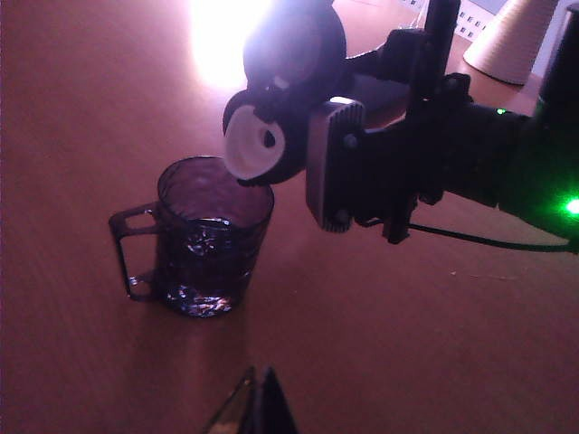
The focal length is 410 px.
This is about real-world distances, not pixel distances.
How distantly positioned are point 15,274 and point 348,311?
0.816 feet

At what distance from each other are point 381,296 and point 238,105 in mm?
214

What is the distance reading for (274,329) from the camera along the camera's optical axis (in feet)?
1.02

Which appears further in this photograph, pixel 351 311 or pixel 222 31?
pixel 222 31

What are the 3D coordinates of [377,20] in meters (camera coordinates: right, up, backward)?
(0.205, 0.503, -1.050)

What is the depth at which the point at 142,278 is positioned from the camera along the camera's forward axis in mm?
304

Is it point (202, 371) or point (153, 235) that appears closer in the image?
point (202, 371)

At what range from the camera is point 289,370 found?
293mm

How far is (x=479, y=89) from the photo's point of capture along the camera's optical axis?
873mm

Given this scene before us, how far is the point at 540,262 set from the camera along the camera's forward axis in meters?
0.48

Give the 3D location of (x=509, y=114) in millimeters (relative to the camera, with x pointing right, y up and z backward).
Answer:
(118, 58, -230)

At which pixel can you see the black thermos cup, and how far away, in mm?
(294, 53), 220 mm

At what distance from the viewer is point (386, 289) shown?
1.233ft

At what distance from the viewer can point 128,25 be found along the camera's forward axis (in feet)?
2.01

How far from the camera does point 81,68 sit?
496mm

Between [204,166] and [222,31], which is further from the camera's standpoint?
[222,31]

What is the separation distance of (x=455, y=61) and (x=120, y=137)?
33.43 inches

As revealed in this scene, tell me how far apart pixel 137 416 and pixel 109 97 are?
1.178 feet
